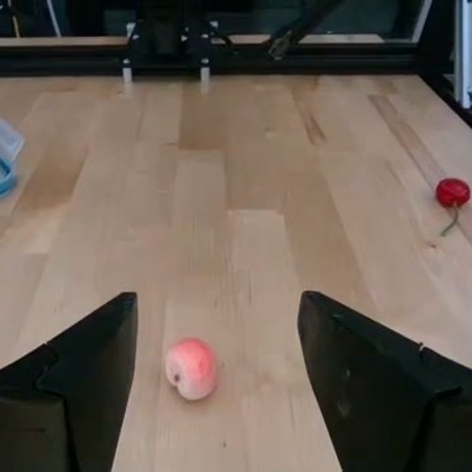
[request] How much jaw opening does the small pink fruit require? In centimetres, please.
[reply] 3.2 centimeters
[request] Range to the small pink fruit? In centimetres, please.
[reply] 23.1 centimeters
